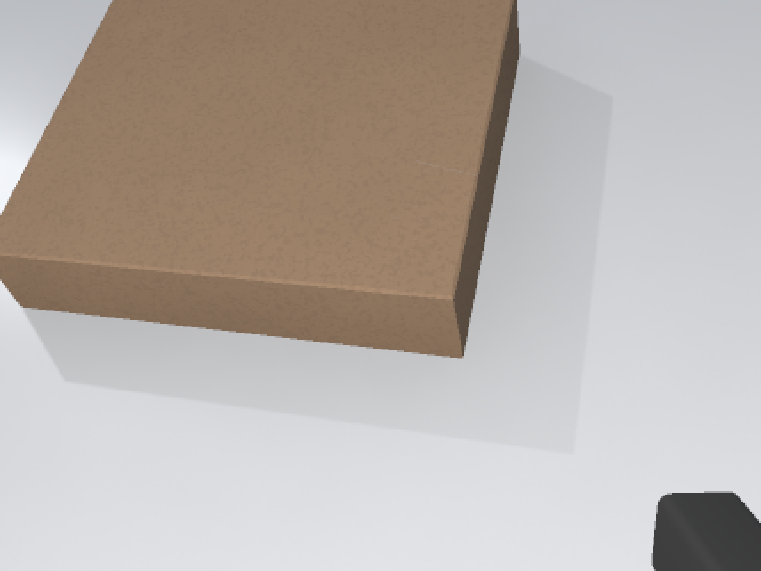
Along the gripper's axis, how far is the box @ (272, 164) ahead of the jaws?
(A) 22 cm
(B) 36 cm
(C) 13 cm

A

